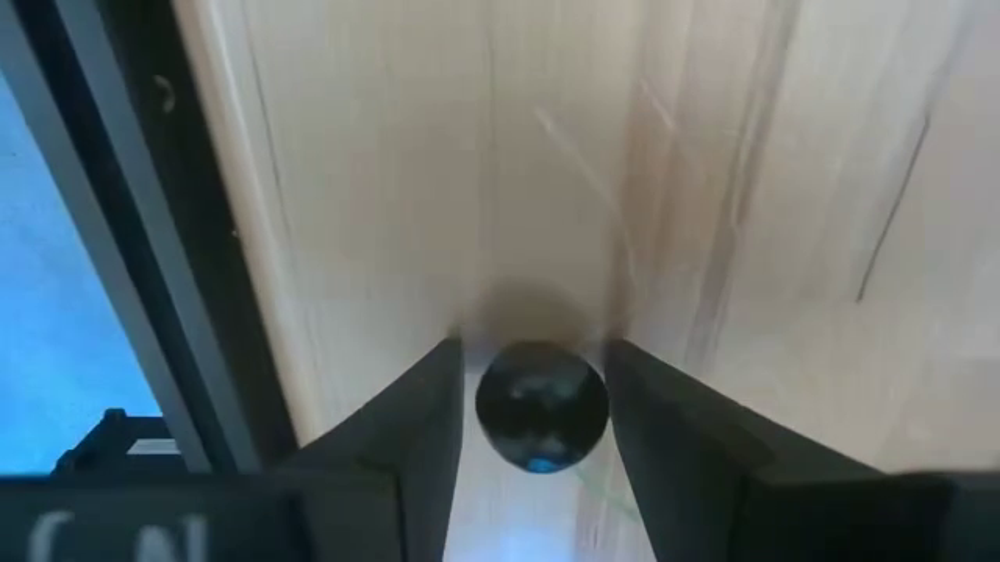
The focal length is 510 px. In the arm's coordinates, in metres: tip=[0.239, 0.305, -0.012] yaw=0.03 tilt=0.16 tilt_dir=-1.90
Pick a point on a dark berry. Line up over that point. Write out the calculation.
Dark berry: at (541, 408)
Spot straight below the gripper: (556, 364)
Gap right in the picture ≈ -0.004 m
Gap up in the picture ≈ 0.005 m (as if seen from straight overhead; perspective puts the point's pixel below the landing spot)
Picture right, in the arm's axes = (cos(yaw), sin(yaw)) = (cos(0.03), sin(0.03)) = (1.000, 0.030)
Picture up, in the arm's axes = (-sin(yaw), cos(yaw)) = (-0.030, 1.000)
Move = gap right · picture right + gap up · picture up = -0.004 · (1.000, 0.030) + 0.005 · (-0.030, 1.000) = (-0.004, 0.005) m
Goal = tip + move = (0.239, 0.305) + (-0.004, 0.005) = (0.235, 0.310) m
Length of the move = √((-0.004)² + 0.005²) = 0.006 m
Lined up before moving (within 0.02 m)? 0.006 < 0.02, so yes
